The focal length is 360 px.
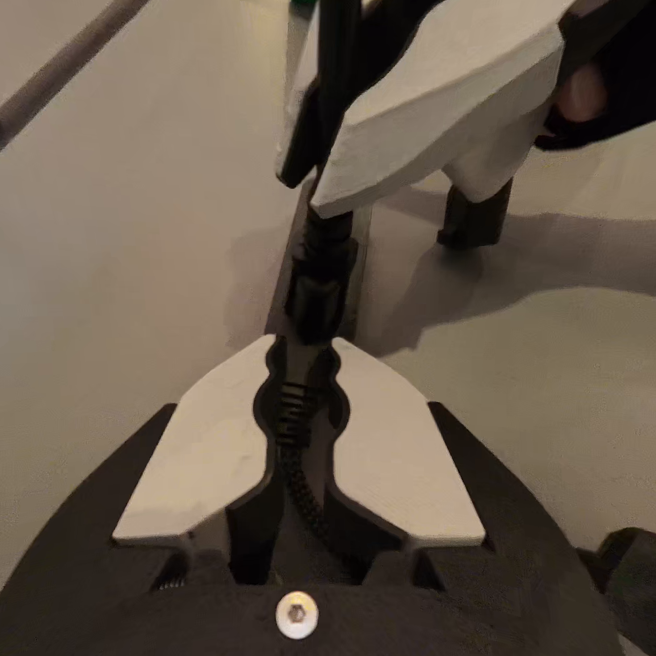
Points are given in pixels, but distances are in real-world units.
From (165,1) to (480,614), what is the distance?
0.417 metres

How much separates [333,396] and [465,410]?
0.336 feet

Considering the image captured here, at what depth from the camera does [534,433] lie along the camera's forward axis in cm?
17.5

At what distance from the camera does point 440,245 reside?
0.223 meters

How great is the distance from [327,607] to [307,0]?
0.408 m

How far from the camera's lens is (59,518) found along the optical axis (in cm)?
6.0

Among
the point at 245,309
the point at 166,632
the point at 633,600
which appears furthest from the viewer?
the point at 245,309

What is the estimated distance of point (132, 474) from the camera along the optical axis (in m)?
0.070

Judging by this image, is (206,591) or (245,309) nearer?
(206,591)

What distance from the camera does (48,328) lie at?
0.546 feet

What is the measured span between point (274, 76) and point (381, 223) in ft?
0.480

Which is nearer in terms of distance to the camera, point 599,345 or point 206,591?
point 206,591

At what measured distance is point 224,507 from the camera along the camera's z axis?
0.209 ft

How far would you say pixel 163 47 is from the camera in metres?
0.277

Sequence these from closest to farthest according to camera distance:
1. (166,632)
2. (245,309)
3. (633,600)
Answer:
(166,632) < (633,600) < (245,309)

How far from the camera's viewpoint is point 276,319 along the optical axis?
178mm

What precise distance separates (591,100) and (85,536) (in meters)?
0.146

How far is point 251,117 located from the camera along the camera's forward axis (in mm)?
254

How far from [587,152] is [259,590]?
0.340 metres

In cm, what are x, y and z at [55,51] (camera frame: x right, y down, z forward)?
(-19.0, -18.9, 26.1)

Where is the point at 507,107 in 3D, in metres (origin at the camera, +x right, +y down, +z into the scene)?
(0.037, -0.044, 0.082)

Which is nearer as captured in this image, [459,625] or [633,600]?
[459,625]

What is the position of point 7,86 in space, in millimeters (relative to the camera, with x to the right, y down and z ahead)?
(-208, -153, 239)
